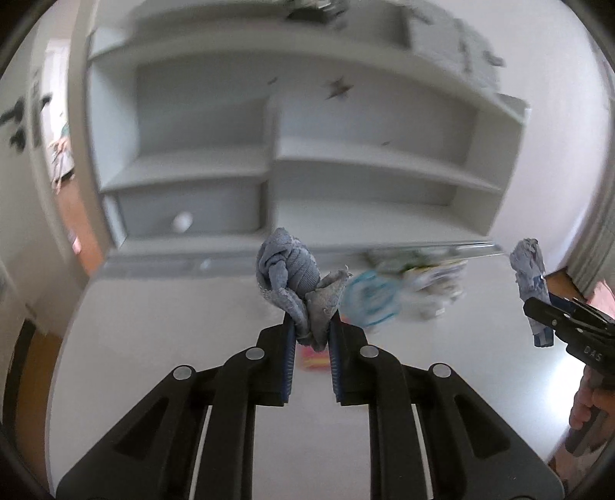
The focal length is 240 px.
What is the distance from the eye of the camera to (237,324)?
0.223 metres

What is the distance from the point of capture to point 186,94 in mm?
296

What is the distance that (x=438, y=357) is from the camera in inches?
8.07

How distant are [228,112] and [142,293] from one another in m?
0.309

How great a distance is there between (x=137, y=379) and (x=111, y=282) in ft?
0.492

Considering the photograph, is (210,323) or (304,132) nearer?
(210,323)

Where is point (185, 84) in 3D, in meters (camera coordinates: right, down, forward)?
(-0.204, -0.276, 0.284)

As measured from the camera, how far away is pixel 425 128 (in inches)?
16.37

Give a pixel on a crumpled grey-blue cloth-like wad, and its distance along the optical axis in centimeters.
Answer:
(293, 277), 10.6 centimeters

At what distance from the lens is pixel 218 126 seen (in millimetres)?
345

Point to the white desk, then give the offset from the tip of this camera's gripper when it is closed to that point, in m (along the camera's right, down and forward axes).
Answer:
[153, 327], offset (-0.160, 0.046, 0.070)

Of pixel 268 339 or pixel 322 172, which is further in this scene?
pixel 322 172

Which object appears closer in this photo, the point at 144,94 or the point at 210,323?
the point at 210,323

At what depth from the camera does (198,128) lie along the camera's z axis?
0.338m

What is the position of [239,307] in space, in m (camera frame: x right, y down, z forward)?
(-0.072, 0.061, 0.240)

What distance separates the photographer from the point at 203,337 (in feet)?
0.672

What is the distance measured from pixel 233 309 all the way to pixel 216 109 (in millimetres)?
321

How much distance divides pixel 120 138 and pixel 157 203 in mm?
140

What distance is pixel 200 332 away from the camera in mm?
209
